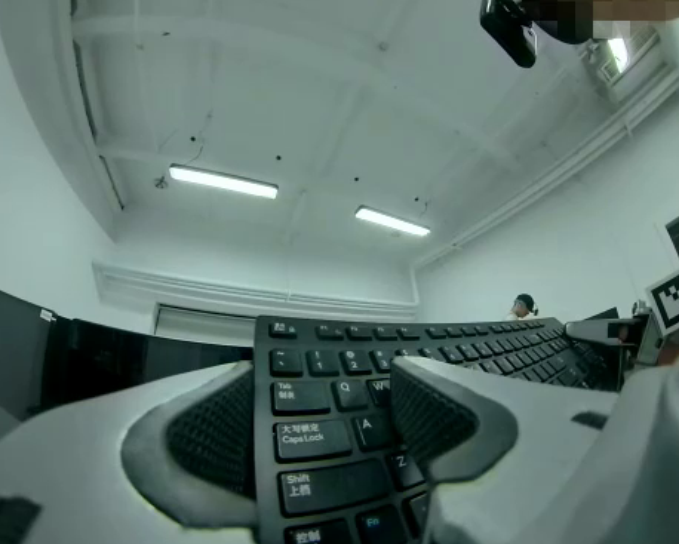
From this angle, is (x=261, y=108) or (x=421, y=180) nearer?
(x=261, y=108)

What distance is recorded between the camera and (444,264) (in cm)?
389.5

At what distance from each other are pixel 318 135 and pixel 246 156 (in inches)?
37.09

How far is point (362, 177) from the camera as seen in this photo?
2944mm

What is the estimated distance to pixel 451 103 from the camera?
6.308 ft

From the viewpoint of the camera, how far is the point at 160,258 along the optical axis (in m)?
2.789

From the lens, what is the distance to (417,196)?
3.306 m

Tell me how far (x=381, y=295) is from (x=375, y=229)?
3.940 feet

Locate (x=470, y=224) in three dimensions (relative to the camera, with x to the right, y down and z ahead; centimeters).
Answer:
(217.4, -75.1, 340.6)

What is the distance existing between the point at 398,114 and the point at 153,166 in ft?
10.689

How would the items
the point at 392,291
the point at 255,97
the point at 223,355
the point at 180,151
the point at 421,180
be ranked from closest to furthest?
1. the point at 223,355
2. the point at 255,97
3. the point at 180,151
4. the point at 421,180
5. the point at 392,291

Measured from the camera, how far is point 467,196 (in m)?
3.282

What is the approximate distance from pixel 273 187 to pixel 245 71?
1218 millimetres

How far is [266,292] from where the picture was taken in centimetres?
313.3

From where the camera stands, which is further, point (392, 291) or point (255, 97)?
point (392, 291)

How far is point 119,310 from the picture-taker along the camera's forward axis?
2.451 metres

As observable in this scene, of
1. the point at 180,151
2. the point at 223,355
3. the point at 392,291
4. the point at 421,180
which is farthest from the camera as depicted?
the point at 392,291

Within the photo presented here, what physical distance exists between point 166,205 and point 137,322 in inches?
74.93

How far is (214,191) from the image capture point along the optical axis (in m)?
2.864

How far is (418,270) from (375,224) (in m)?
1.391

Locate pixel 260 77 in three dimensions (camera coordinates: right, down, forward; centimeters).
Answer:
(-74.3, -187.4, 163.6)

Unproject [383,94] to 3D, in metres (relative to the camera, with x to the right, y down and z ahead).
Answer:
(0.455, -1.715, 1.795)

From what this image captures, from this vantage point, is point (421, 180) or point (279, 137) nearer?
point (279, 137)
